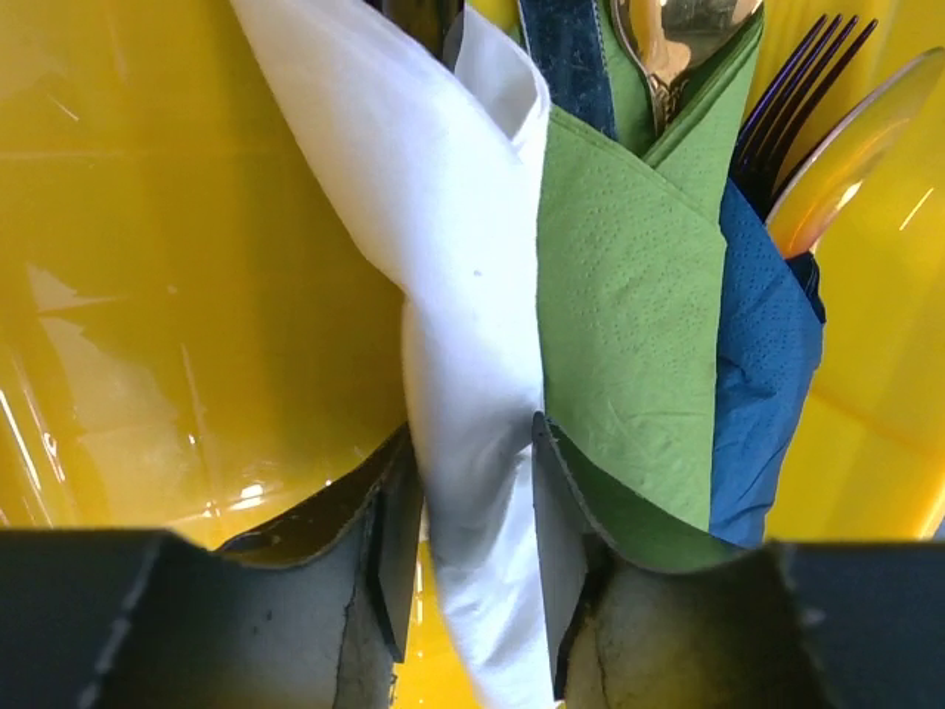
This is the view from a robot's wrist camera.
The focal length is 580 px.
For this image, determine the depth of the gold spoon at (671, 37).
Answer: 12.1 centimetres
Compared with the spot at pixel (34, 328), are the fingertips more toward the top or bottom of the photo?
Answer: Bottom
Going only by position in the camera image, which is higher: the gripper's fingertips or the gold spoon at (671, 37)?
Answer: The gold spoon at (671, 37)
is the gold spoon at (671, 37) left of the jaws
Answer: No
